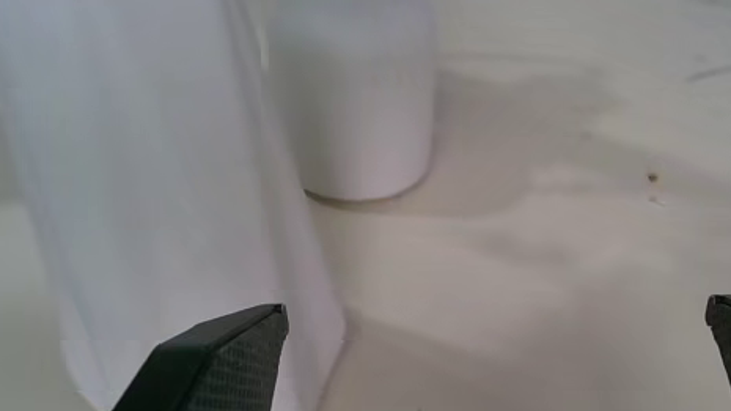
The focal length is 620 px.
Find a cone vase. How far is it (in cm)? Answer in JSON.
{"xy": [162, 156], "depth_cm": 12.4}
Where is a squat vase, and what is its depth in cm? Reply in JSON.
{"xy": [356, 74], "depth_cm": 23.9}
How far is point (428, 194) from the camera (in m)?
0.30
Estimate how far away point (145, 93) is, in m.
0.12
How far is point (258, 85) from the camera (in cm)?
13.6
